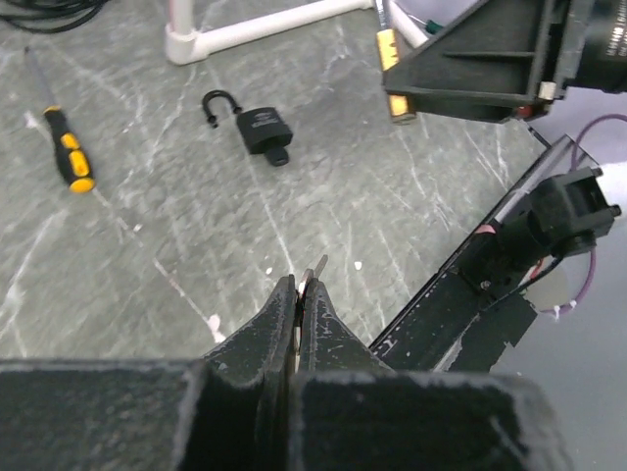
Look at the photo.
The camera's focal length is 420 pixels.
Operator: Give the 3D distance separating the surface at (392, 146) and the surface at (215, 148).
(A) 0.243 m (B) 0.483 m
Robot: A
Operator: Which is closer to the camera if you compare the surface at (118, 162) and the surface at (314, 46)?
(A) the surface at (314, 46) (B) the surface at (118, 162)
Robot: B
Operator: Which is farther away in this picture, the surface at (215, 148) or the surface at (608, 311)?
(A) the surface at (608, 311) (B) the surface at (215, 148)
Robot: A
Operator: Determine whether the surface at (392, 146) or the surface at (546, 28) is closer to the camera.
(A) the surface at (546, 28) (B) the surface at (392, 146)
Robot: A
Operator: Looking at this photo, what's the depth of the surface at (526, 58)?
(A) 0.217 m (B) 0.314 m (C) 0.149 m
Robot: A
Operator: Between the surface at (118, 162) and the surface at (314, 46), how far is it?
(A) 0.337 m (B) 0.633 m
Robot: A
